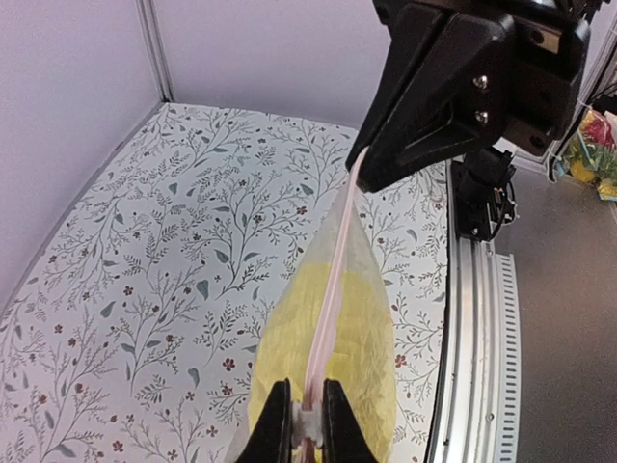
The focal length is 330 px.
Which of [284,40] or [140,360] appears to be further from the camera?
[284,40]

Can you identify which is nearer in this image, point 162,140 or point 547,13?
point 547,13

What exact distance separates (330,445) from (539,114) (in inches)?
5.85

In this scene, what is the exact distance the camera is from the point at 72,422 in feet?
1.06

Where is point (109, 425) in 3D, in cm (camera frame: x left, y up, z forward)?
(26.2, -26.6, 33.1)

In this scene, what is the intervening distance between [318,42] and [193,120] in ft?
1.11

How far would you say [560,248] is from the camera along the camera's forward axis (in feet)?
1.71

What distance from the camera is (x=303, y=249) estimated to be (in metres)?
0.51

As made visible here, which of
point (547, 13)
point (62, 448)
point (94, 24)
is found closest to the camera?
point (547, 13)

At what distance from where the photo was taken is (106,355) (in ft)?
1.28

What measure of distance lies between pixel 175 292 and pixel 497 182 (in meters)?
0.54

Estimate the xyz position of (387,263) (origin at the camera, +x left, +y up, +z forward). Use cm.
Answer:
(-12.7, -5.7, 49.9)

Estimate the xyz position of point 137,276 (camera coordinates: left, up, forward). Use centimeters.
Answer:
(26.6, -7.8, 47.2)

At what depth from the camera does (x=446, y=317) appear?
1.474 ft

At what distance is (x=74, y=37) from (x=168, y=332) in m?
0.58

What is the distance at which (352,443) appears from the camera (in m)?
0.06

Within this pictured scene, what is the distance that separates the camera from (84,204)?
0.56m

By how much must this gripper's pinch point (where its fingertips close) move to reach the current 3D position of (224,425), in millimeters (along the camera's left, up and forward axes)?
(101, -195, 256)

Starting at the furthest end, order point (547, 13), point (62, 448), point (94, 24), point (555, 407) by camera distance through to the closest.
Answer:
1. point (94, 24)
2. point (555, 407)
3. point (62, 448)
4. point (547, 13)

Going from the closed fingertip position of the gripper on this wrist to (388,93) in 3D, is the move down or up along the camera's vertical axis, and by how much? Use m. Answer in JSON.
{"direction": "up", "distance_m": 0.104}

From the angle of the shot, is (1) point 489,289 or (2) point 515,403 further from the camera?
(1) point 489,289

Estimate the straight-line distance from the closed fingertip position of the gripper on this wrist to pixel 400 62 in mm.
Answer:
124

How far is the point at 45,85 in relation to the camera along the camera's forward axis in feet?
1.43

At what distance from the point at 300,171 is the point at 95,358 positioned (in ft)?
1.57

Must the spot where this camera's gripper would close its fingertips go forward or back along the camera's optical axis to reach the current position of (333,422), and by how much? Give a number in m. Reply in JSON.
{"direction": "back", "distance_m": 0.024}

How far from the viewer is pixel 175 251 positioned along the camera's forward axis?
502mm

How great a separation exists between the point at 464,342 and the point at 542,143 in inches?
15.00
